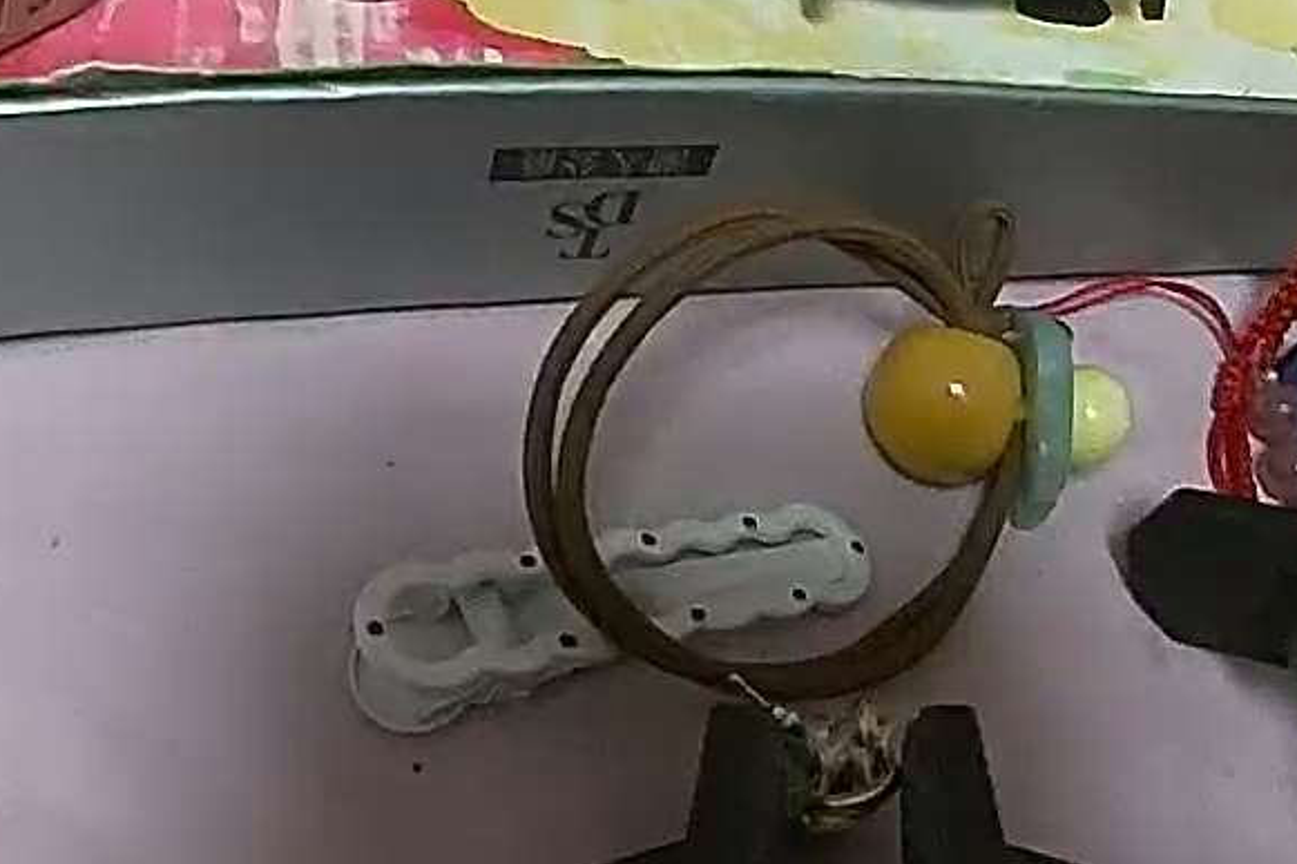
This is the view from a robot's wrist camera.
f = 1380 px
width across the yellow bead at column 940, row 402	0.7 inches.
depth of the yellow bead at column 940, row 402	5.9 inches.
